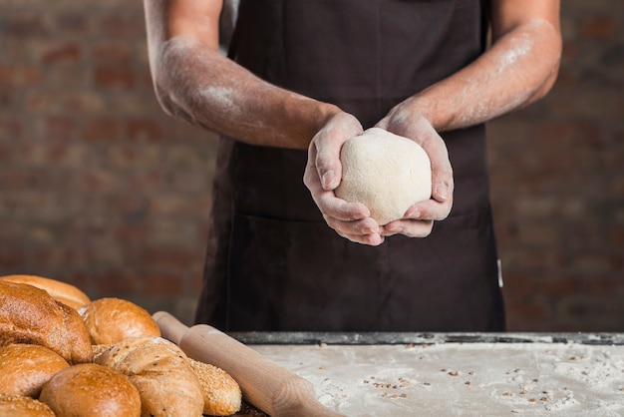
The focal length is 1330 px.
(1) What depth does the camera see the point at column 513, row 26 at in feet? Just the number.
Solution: 6.8
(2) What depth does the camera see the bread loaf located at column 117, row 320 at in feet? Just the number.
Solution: 5.1
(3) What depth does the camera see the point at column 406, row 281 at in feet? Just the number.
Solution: 6.6
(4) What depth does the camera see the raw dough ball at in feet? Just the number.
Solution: 5.6
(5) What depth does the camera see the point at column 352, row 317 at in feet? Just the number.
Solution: 6.6
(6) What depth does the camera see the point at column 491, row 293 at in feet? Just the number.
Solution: 6.9
